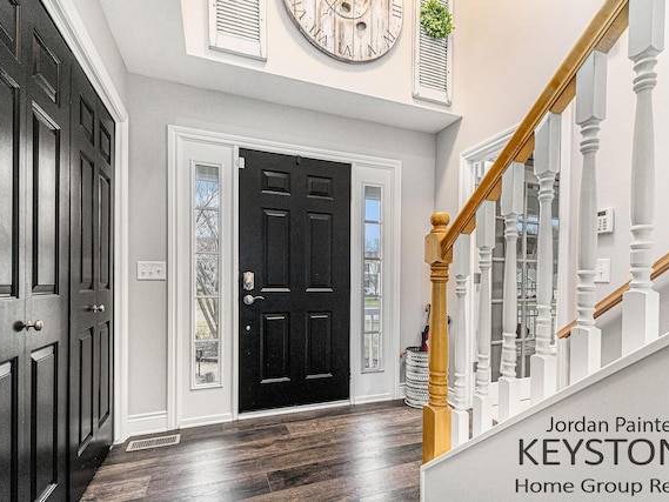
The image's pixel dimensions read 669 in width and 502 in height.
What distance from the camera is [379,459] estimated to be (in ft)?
6.59

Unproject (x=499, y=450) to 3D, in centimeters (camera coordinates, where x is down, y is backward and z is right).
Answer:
(62, -111, 51)

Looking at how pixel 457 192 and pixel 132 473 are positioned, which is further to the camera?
pixel 457 192

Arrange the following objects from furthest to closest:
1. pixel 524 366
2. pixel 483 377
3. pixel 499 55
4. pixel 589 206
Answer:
pixel 524 366, pixel 499 55, pixel 483 377, pixel 589 206

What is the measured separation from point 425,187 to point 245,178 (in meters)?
1.52

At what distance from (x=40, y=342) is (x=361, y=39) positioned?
2516 mm

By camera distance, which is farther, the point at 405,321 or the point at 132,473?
the point at 405,321

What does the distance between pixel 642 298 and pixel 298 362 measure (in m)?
2.29

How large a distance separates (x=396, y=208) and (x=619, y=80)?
163 cm

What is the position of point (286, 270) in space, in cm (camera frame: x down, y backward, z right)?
(15, -271, -36)

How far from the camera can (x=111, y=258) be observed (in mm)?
2137

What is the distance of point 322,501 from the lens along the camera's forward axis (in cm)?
164

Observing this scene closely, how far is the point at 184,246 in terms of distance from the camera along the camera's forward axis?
247 cm

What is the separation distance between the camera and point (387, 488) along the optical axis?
1.73 meters

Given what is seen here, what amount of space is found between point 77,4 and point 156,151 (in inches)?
39.2

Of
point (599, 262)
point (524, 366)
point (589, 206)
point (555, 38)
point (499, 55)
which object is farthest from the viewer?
point (524, 366)

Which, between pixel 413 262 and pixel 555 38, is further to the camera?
pixel 413 262

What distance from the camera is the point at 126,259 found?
7.44 feet

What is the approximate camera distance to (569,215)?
1.95 m

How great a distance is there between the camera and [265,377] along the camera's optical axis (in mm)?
2640

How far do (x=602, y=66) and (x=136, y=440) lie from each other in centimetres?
285

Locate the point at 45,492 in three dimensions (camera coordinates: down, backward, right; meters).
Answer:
(0.83, -1.27, -0.99)

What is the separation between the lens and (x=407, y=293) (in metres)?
3.04
